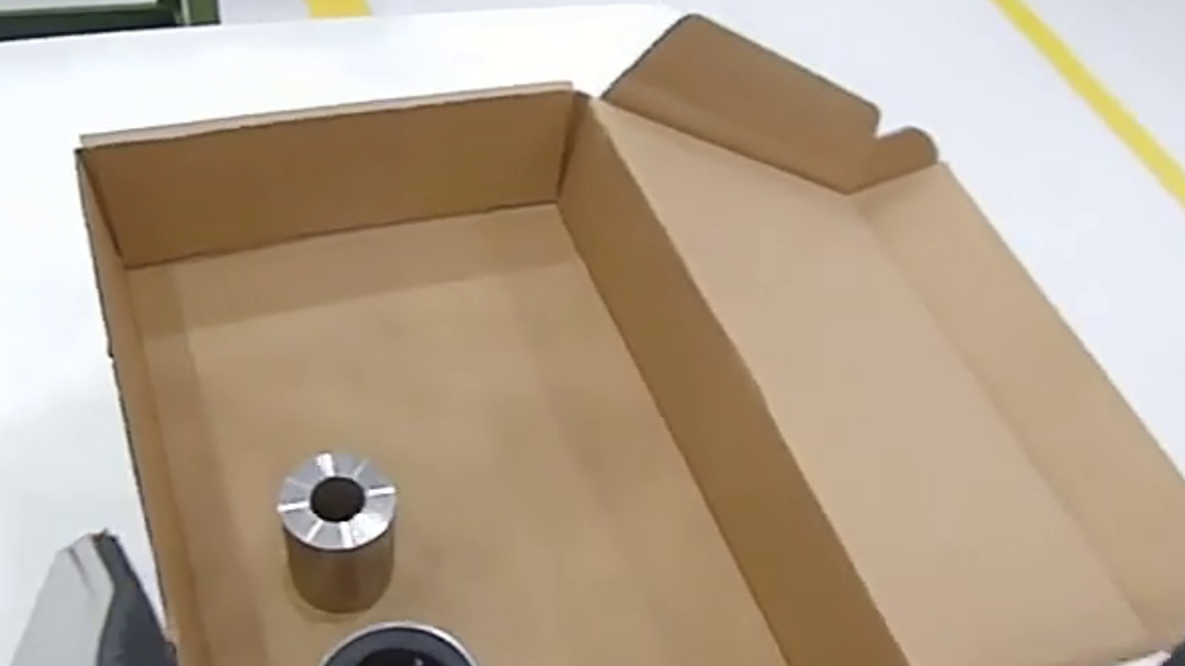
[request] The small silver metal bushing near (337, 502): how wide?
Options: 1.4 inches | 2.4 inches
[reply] 1.4 inches
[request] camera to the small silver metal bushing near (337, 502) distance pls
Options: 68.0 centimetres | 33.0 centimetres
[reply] 33.0 centimetres
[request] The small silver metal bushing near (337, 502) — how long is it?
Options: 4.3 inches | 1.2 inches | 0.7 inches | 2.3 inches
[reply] 2.3 inches
